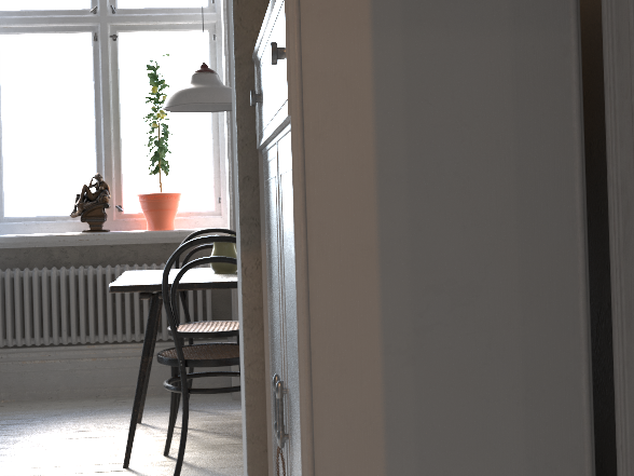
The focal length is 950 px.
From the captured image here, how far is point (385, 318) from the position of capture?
111 centimetres

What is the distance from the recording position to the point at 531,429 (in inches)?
44.5

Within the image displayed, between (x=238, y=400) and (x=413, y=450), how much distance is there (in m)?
4.02

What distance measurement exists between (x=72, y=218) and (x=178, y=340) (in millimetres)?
2048

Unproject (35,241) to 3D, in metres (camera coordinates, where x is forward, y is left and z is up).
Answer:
(5.13, 1.54, -0.02)

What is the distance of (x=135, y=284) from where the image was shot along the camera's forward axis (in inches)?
147

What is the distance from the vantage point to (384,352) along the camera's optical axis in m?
1.11

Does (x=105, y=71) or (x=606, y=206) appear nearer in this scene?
(x=606, y=206)

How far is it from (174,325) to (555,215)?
2.61 meters

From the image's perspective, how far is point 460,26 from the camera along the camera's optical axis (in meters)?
1.11

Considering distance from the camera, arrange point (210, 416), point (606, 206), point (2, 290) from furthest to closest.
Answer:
point (2, 290)
point (210, 416)
point (606, 206)

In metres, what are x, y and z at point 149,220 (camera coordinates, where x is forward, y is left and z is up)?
(5.25, 0.93, 0.10)

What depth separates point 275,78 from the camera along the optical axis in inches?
51.2

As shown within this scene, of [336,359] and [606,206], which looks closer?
[336,359]

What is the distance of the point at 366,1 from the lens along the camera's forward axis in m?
1.09

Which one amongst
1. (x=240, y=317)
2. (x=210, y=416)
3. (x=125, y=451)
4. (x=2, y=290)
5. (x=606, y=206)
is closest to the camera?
(x=606, y=206)

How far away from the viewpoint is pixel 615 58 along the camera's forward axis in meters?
1.09

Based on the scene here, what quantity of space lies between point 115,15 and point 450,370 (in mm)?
4645

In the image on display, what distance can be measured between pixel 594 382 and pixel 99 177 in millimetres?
4257

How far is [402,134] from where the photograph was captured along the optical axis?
43.4 inches

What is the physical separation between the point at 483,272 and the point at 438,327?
83mm

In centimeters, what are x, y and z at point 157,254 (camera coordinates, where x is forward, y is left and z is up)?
(527, 88, -9)

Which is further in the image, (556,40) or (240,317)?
(240,317)
